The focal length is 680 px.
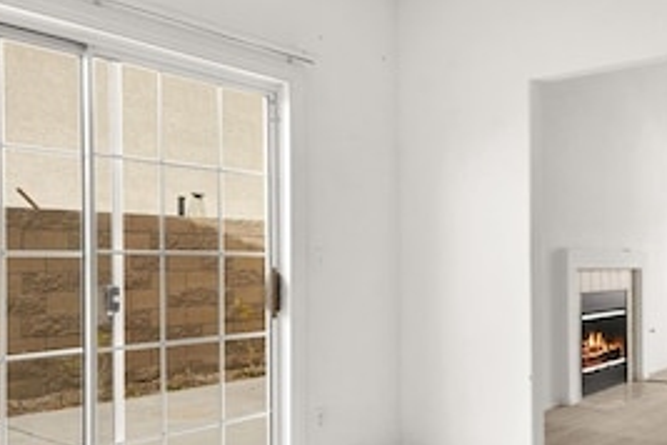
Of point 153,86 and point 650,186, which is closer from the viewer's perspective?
point 153,86

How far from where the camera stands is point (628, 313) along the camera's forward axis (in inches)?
244

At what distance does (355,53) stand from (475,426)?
2.26m

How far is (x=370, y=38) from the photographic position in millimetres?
4180

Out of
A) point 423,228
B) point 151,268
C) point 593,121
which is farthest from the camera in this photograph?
point 593,121

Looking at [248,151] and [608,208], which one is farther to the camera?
[608,208]

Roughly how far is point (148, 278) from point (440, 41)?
2122 millimetres

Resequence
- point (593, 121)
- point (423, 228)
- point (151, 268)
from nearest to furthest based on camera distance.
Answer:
point (151, 268)
point (423, 228)
point (593, 121)

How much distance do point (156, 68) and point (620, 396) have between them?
175 inches

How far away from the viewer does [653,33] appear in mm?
3168

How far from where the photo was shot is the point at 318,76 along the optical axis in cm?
388

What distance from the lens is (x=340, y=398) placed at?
3.90 meters

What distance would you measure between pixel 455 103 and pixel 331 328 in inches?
58.5

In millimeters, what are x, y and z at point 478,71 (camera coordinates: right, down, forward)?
(851, -863, 3890)

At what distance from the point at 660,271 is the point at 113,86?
18.6 feet

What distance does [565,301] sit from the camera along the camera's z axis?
540 centimetres

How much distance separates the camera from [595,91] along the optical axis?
19.5ft

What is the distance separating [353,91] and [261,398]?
5.85 feet

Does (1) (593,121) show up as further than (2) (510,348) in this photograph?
Yes

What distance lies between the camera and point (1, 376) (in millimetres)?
2912

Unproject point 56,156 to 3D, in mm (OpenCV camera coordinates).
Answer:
(-1081, -257, 3137)

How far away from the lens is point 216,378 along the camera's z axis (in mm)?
3519

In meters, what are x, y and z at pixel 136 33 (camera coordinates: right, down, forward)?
(-0.78, -0.79, 3.20)
